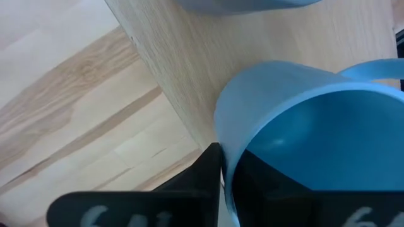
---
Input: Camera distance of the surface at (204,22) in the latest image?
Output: 14.5 centimetres
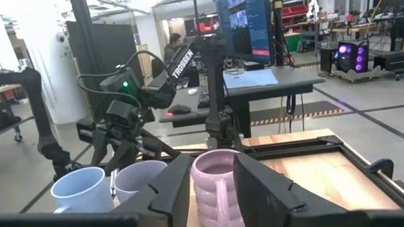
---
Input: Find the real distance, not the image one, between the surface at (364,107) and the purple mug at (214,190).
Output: 357.3 centimetres
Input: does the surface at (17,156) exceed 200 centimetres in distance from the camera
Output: Yes
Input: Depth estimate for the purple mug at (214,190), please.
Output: 32.5 centimetres
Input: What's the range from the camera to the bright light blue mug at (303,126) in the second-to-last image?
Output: 15.1 centimetres
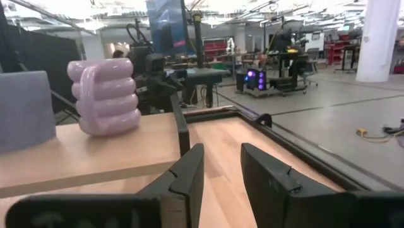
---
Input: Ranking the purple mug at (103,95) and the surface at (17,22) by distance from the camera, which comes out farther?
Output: The surface at (17,22)
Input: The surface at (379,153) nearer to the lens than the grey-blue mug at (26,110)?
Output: No
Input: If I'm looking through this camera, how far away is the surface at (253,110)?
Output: 371.1 centimetres
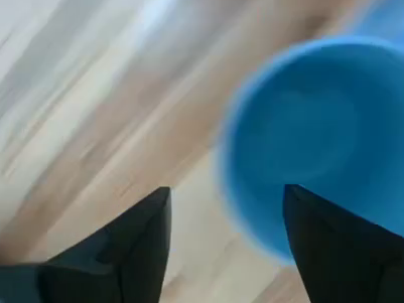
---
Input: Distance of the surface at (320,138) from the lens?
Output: 20.3 centimetres
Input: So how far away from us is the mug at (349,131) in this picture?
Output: 19.9 centimetres
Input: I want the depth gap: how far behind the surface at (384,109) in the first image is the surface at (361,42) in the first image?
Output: 7.1 centimetres
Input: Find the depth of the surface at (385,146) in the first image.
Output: 10.8 centimetres
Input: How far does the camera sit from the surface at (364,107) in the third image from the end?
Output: 323.1 centimetres
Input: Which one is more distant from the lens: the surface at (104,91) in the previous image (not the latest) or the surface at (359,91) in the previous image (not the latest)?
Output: The surface at (359,91) in the previous image (not the latest)
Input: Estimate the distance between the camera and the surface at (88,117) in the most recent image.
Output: 21.2 centimetres
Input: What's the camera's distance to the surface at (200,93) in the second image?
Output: 138.8 centimetres
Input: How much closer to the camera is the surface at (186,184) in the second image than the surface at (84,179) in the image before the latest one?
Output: 11.8 centimetres
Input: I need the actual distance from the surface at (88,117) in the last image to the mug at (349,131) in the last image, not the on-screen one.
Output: 16.4 centimetres
